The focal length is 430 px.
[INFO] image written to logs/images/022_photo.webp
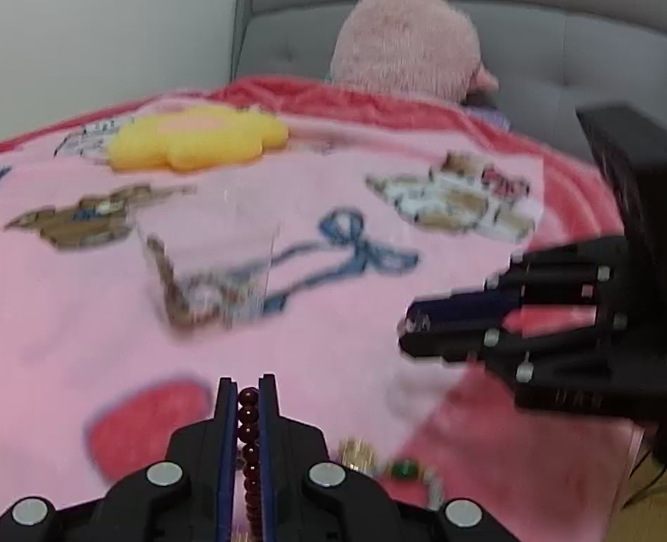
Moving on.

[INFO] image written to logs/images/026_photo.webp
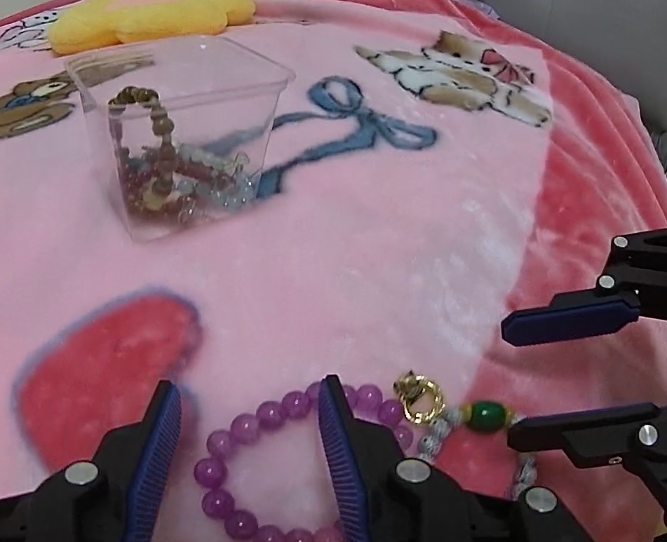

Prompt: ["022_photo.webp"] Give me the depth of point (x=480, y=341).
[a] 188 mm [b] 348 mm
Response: [a]

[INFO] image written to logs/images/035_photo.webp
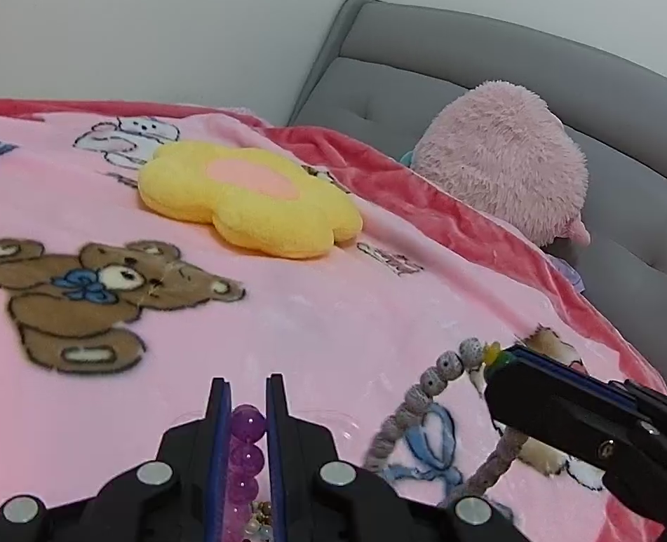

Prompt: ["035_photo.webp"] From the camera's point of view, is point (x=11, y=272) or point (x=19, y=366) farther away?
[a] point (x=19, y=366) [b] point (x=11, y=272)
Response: [b]

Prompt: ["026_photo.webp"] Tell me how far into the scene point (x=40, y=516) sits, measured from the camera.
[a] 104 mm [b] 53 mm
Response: [b]

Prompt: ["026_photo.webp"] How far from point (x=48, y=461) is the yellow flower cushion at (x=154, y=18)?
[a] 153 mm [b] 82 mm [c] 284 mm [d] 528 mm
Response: [d]

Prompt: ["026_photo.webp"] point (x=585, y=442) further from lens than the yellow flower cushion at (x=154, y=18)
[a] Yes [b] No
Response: [b]

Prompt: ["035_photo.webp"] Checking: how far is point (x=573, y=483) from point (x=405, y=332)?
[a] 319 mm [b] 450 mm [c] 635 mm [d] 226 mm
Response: [d]

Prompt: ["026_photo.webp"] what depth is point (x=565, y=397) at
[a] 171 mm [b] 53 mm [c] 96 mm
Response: [a]

